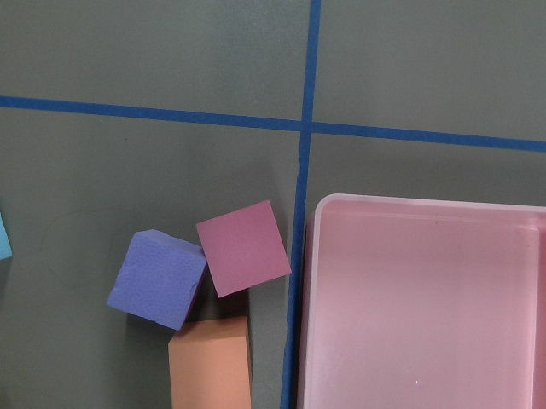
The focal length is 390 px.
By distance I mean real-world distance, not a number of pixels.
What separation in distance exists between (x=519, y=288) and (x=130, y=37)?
0.427 m

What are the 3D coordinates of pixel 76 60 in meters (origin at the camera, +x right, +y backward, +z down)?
(-0.177, -0.353, -0.129)

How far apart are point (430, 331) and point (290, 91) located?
0.256m

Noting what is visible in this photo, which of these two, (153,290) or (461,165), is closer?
(153,290)

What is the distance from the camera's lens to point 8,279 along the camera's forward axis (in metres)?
0.345

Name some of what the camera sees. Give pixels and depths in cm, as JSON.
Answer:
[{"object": "magenta cube", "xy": [243, 248], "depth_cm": 29.3}, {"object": "purple cube", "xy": [158, 279], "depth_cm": 29.3}]

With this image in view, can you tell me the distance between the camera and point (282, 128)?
36.1 cm

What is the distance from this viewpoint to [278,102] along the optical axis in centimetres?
36.1

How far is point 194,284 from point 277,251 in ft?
0.219

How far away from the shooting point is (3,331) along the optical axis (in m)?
0.344

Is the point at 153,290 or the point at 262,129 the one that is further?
the point at 262,129

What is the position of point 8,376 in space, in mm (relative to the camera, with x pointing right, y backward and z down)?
(-233, -343, 152)

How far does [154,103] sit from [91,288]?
0.572 feet

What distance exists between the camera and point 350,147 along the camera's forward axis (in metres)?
0.364

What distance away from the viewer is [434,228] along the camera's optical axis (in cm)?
36.5

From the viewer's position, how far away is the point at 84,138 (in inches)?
13.83

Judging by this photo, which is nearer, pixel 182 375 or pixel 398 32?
pixel 182 375

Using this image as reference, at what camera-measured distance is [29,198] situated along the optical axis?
1.140 ft
